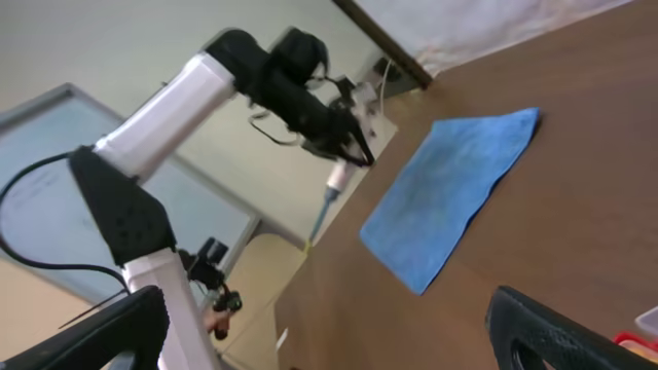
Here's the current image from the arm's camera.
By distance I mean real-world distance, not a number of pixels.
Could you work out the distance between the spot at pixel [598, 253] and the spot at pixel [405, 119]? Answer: 0.693 meters
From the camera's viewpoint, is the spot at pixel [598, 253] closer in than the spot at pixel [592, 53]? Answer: yes
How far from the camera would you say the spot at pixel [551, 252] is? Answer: 0.332 meters
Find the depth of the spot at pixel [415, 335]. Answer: 0.421 meters
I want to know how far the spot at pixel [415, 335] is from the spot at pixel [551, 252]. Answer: 0.187 meters
